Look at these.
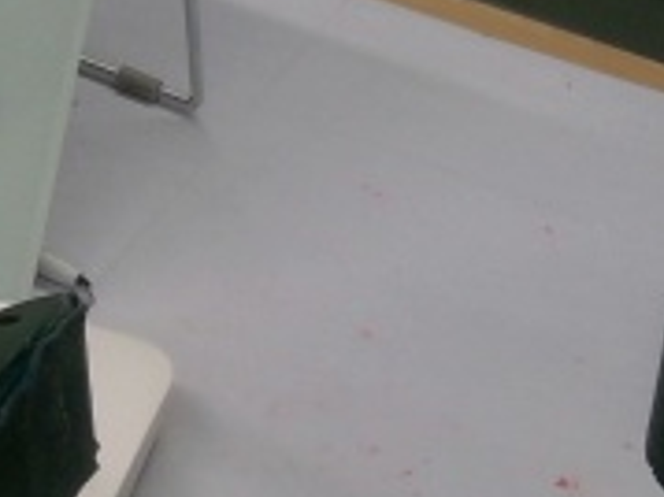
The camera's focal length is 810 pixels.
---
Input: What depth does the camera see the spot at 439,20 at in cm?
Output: The spot at 439,20 sits about 46.6 centimetres away.
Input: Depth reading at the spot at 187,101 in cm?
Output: It's about 33.6 centimetres away.
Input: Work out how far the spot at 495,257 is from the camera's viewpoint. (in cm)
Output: 30.9 centimetres from the camera.
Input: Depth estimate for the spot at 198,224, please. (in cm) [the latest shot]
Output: It's about 28.7 centimetres away.
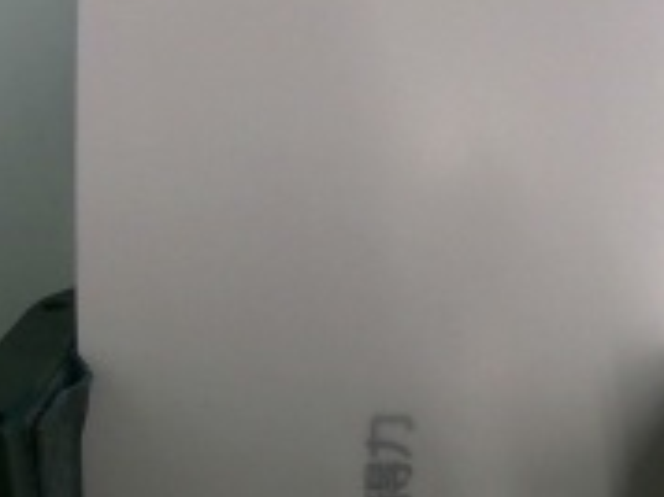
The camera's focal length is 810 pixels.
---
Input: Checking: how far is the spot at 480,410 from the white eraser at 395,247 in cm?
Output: Estimated: 1.9 centimetres.
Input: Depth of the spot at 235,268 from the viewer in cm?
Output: The depth is 8.0 centimetres.
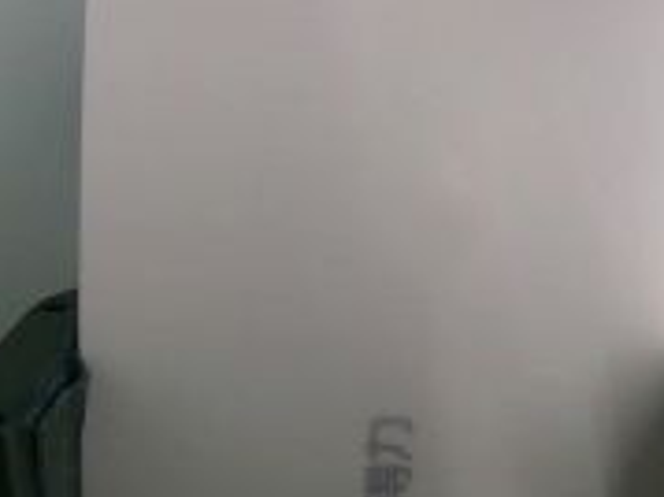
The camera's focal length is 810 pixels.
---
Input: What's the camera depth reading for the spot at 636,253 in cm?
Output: About 8.1 centimetres.
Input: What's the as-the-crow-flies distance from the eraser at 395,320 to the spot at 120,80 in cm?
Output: The distance is about 3.6 centimetres.
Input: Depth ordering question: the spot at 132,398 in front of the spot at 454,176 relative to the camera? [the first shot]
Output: yep
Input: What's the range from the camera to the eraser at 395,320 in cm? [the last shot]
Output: 8.0 centimetres.
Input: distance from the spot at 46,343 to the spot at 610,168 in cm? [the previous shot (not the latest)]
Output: approx 6.0 centimetres
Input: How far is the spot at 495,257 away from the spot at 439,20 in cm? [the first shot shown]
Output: Somewhere around 20.4 centimetres.
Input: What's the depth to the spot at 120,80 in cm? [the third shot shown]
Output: Maybe 8.0 centimetres.
